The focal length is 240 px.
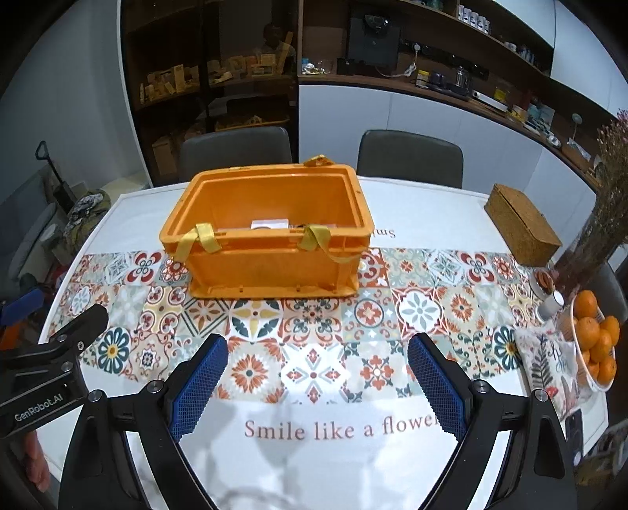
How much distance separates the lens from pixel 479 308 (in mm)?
391

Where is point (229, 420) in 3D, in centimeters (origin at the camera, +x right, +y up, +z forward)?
(-12.0, -20.4, 26.8)

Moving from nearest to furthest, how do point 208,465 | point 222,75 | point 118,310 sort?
point 208,465 → point 118,310 → point 222,75

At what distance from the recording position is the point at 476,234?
1.751 ft

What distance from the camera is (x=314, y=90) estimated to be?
767mm

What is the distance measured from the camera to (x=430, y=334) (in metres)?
0.358

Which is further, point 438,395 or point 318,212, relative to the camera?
point 318,212

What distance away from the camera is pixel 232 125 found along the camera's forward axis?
986mm

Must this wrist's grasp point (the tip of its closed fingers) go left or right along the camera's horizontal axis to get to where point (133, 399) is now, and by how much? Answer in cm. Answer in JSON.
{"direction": "left", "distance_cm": 6.8}

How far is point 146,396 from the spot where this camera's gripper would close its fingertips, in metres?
0.092

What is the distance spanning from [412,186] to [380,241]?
0.955 feet

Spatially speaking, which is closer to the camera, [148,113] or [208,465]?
[208,465]

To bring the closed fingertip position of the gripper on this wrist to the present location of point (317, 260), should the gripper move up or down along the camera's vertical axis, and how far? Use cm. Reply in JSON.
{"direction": "up", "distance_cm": 5.0}

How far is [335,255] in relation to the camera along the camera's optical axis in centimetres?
31.3

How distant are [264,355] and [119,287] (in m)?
0.364

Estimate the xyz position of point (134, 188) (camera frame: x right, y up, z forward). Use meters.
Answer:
(-1.138, 0.506, 1.122)

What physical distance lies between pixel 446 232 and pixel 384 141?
323 millimetres

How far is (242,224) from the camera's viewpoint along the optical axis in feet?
1.579

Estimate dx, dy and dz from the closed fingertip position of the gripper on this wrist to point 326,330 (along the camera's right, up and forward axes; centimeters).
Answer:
(1.3, -5.6, 23.5)

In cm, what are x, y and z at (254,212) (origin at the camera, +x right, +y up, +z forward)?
(-12.4, 11.5, 46.0)

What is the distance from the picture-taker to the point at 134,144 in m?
1.116

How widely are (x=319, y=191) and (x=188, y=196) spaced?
0.236m

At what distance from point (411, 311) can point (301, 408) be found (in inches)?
9.31

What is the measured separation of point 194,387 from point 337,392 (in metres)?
0.267

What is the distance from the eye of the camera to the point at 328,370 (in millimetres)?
324

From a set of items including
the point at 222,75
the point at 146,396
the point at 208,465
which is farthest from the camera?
the point at 222,75
